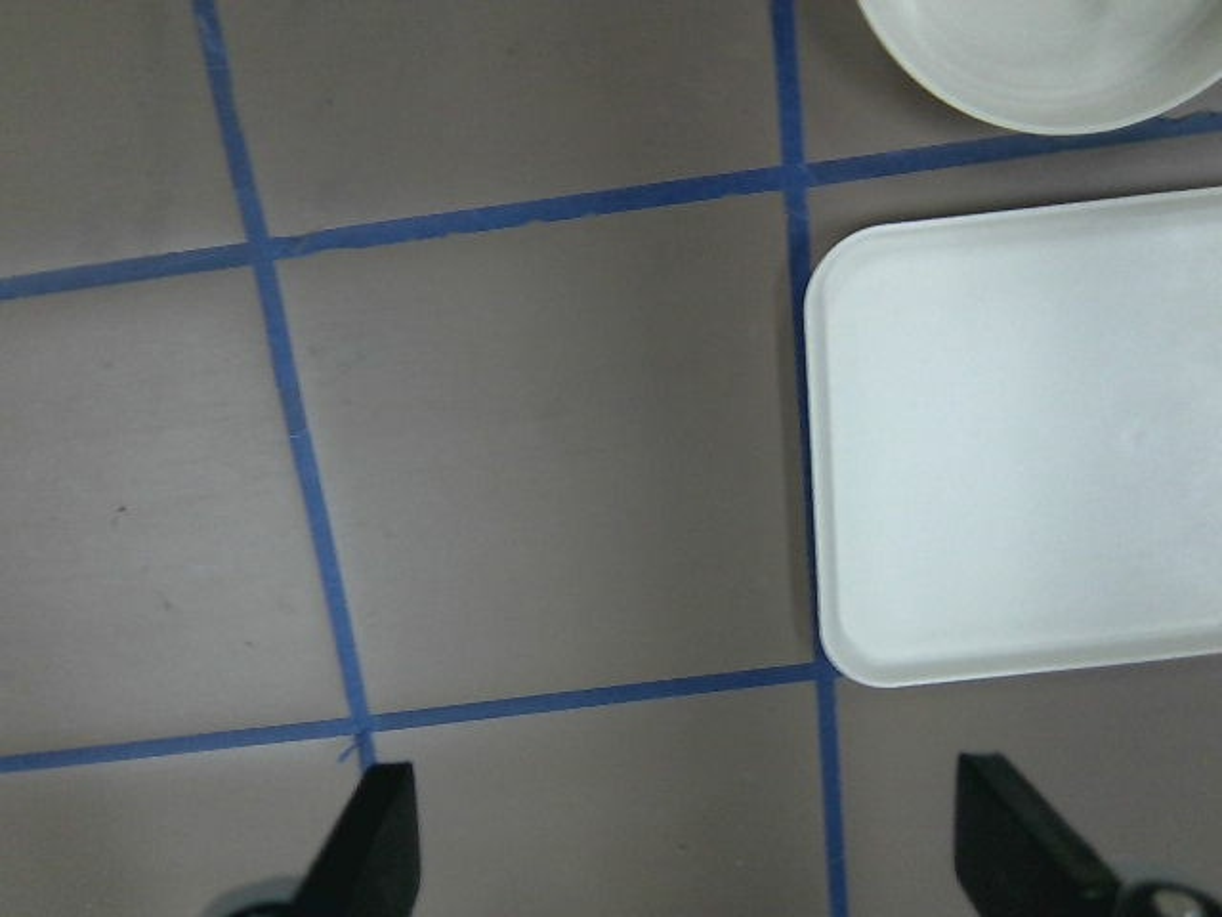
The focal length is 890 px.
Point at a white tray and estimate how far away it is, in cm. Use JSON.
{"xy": [1016, 367], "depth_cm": 40.9}
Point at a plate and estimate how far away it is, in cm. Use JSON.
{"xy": [1033, 65], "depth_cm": 37.3}
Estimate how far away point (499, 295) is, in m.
0.402
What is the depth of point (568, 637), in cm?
44.6
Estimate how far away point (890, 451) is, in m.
0.419
